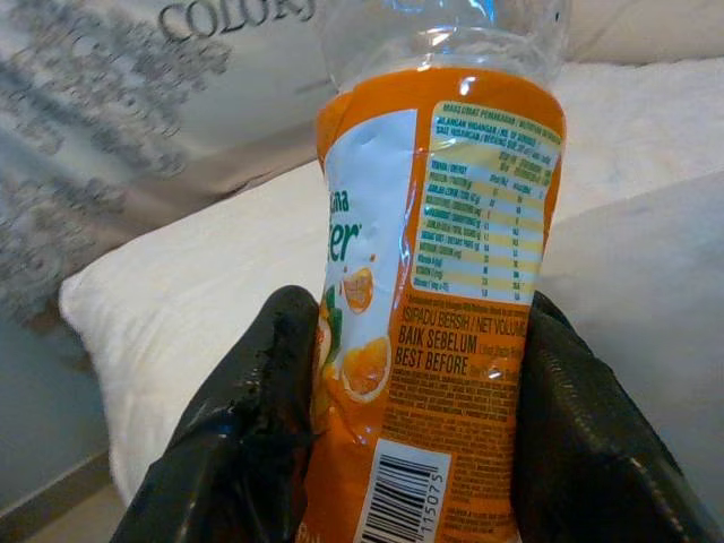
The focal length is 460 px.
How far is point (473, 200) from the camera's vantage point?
0.235 feet

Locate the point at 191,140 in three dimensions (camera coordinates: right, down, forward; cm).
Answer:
(-29.4, -21.9, 79.2)

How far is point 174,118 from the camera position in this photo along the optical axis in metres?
0.771

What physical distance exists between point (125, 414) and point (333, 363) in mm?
404

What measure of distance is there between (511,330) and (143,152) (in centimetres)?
81.5

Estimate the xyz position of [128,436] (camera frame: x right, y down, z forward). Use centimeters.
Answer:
(-19.7, 14.2, 38.8)

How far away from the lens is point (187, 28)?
2.462ft

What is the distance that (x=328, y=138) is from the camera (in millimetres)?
85

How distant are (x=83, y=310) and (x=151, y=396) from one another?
1.000 feet

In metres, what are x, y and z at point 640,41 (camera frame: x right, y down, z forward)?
(0.539, -0.439, 0.888)

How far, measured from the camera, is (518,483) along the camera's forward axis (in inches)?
2.86

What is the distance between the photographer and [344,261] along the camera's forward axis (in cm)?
7.8

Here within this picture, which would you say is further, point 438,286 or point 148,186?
point 148,186

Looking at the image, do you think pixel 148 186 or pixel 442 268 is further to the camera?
pixel 148 186

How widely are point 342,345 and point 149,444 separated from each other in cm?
36.5

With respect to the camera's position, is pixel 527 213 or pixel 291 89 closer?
pixel 527 213

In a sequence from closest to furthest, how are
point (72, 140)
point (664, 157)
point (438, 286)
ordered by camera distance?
point (438, 286) → point (664, 157) → point (72, 140)

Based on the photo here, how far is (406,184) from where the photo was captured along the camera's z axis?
2.85 inches

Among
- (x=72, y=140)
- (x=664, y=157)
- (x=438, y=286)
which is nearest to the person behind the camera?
(x=438, y=286)

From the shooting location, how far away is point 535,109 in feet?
0.247

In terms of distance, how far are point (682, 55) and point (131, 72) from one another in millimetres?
968

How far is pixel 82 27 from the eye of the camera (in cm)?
68.6
